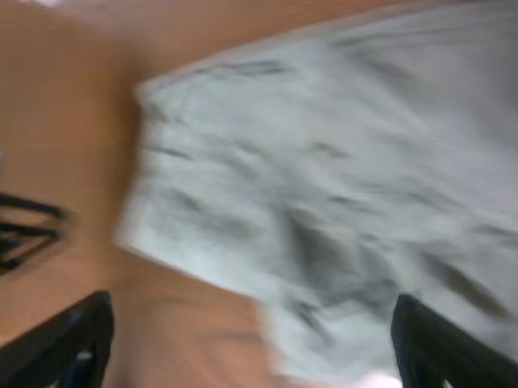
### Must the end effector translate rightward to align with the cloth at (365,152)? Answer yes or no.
Yes.

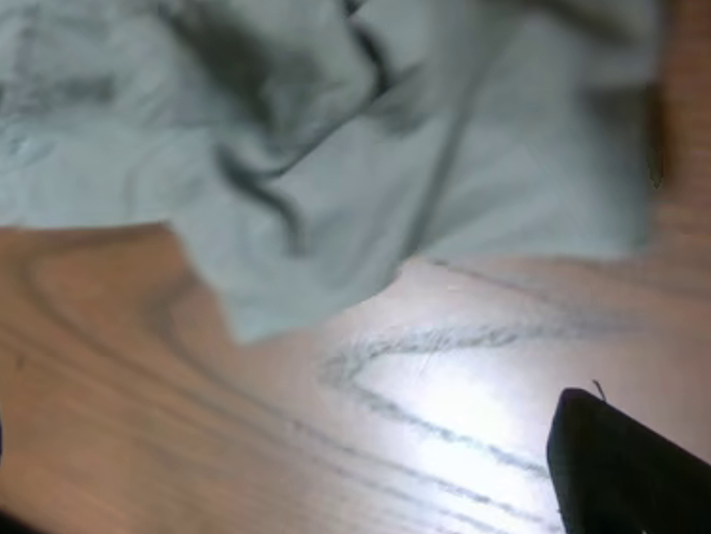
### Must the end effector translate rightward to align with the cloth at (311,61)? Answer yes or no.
Yes.

